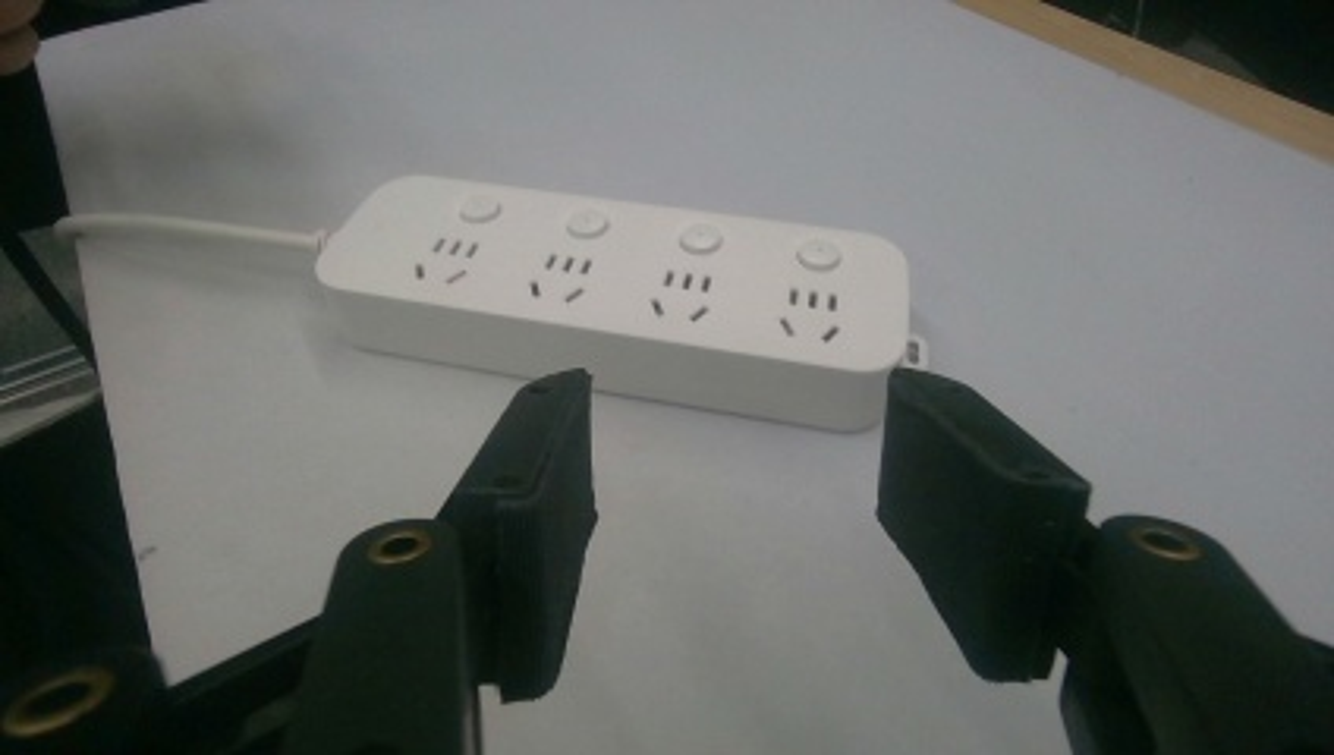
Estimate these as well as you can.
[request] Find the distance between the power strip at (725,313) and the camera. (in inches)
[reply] 8.7in
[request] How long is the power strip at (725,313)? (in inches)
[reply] 8.0in
